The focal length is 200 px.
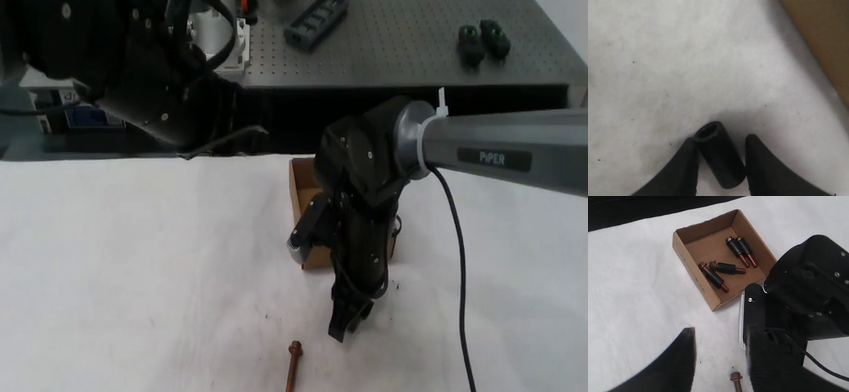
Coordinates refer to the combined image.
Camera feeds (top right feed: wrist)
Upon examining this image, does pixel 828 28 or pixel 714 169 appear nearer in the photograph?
pixel 828 28

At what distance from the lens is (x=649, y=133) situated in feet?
0.361

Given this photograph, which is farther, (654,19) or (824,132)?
(824,132)

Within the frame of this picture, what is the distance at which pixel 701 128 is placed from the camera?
0.108m

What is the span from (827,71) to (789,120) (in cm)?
3.1

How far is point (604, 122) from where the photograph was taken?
0.107 meters

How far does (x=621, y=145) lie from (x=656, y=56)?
0.182ft

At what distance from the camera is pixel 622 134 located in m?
0.110

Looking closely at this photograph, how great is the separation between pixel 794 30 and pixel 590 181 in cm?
14.1

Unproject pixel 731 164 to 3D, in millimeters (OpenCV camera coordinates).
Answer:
(6, 38, 102)

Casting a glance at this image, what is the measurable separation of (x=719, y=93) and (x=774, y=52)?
34 millimetres

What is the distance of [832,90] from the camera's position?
10.5 centimetres

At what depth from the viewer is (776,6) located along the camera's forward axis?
0.089 meters

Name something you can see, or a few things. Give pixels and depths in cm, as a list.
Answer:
- white cloth [649, 61]: 9.6 cm

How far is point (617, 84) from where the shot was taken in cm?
9.9

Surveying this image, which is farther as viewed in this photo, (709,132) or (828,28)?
(709,132)

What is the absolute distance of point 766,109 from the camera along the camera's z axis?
107 mm

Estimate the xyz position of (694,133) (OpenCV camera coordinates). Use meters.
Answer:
(-0.014, 0.024, 0.111)
